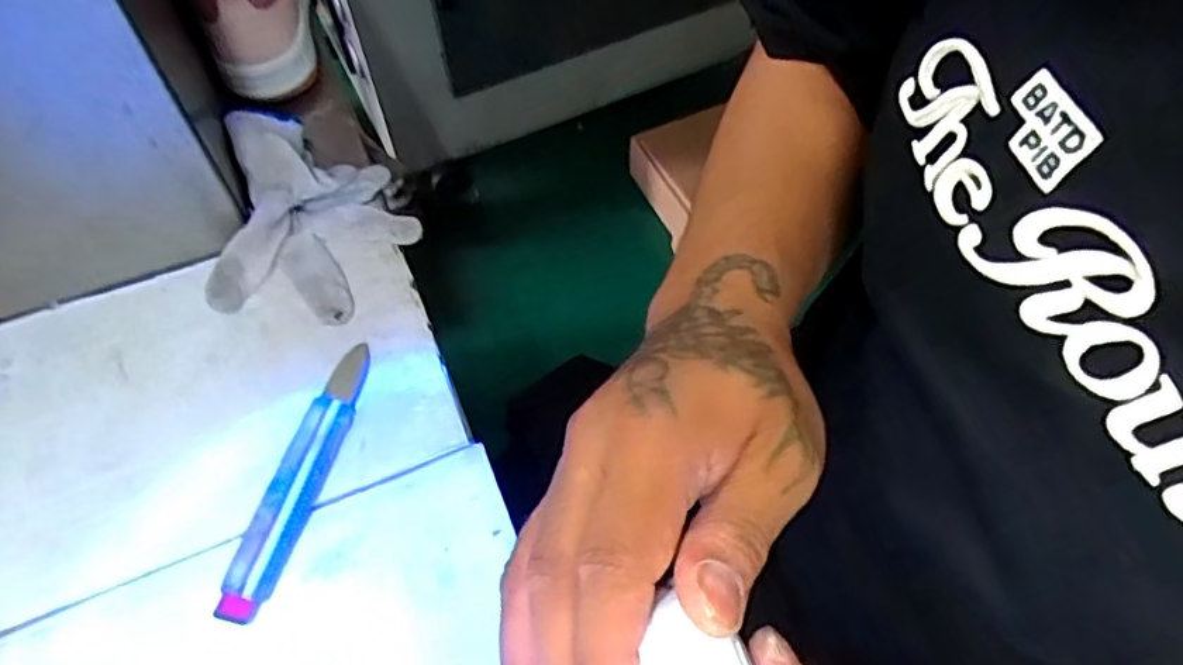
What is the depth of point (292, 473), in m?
0.444
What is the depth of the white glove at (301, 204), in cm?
53.9
